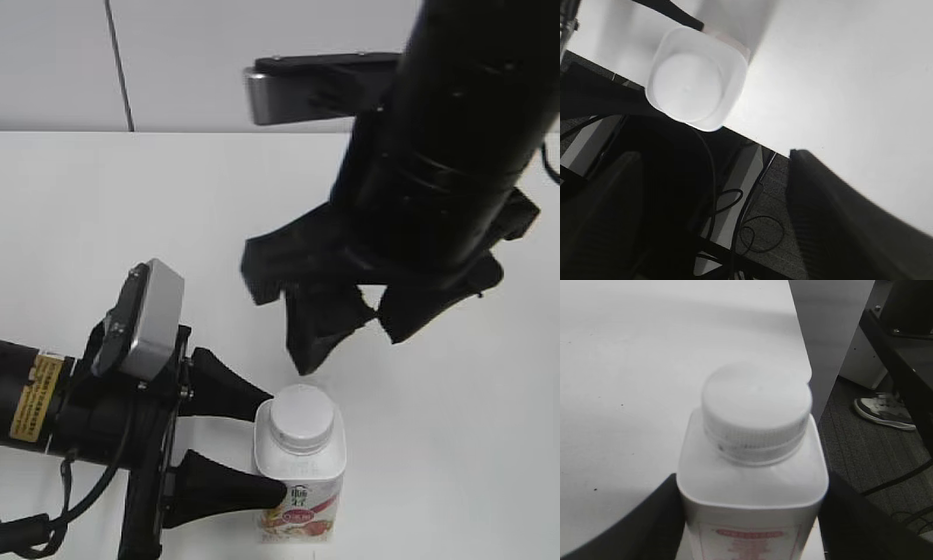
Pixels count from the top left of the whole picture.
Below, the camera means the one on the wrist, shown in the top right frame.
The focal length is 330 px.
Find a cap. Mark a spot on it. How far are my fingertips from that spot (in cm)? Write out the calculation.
Where the fingertips would meet: pixel (715, 175), depth ≈ 12.1 cm
Cap: pixel (687, 88), depth ≈ 18.5 cm
Ahead = object depth - fingertip depth = 18.5 - 12.1 = 6.4 cm
Right of the fingertips ≈ -1.6 cm
Down from the fingertips ≈ -3.5 cm
Total distance = sqrt(ahead^2 + right^2 + down^2) = sqrt(6.4^2 + (-1.6)^2 + (-3.5)^2) = 7.5 cm
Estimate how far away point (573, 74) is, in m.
0.213
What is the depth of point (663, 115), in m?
0.229
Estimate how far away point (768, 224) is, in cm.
109.1
